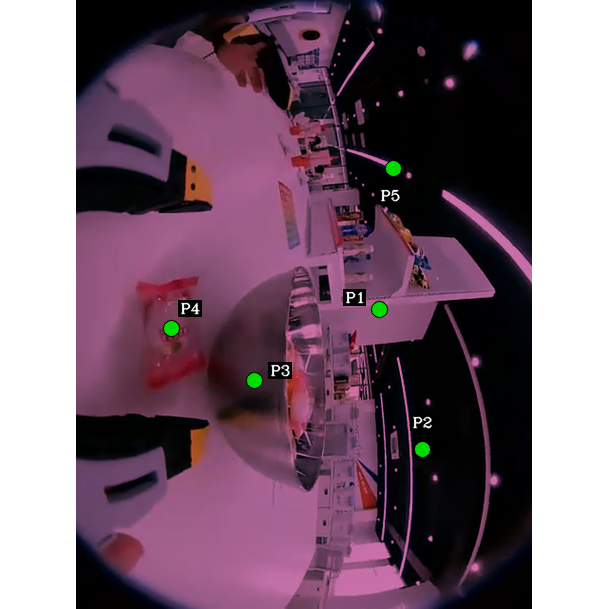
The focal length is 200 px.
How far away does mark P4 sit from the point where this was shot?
0.10 m from the camera.
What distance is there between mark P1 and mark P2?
approx 3.60 m
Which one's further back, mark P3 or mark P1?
It would be mark P1.
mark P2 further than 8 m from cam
Nope
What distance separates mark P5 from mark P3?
About 5.23 m, straight-line.
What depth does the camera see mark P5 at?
About 3.43 m from the camera.
